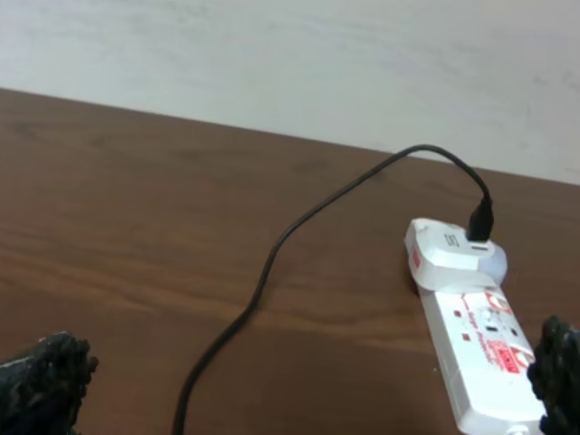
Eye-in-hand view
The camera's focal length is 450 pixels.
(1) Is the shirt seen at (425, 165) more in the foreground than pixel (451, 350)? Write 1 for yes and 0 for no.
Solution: Not in the image.
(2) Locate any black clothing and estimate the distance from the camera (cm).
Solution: No black clothing in this image.
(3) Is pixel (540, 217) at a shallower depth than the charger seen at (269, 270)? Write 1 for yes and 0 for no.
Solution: 0
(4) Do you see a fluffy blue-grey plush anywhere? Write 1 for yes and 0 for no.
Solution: 0
